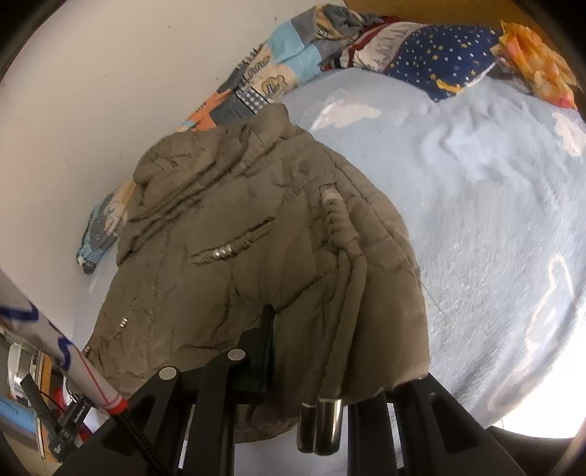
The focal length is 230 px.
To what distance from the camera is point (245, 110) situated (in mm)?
597

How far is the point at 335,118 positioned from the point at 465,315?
0.354 meters

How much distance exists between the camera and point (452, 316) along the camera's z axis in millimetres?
115

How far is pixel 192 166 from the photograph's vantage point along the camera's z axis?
33.5cm

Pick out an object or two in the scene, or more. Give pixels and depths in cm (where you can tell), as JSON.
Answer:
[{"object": "jacket", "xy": [237, 238], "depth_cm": 21.5}, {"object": "star-print pillow", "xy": [440, 63]}]

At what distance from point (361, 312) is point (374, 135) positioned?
0.263m

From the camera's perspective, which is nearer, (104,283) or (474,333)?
(474,333)

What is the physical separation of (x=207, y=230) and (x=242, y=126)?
0.223m

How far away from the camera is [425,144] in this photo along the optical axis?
0.197 metres

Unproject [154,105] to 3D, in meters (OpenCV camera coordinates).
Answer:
(-0.731, -0.790, 0.852)

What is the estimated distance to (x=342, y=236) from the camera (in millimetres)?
103

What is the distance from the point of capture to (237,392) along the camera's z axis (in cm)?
6.4

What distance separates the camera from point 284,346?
0.088 meters

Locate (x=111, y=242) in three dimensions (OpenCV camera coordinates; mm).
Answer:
(-838, -45, 816)

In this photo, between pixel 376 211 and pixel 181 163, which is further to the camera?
pixel 181 163

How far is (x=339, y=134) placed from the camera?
0.296 metres

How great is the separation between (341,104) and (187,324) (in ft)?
1.450
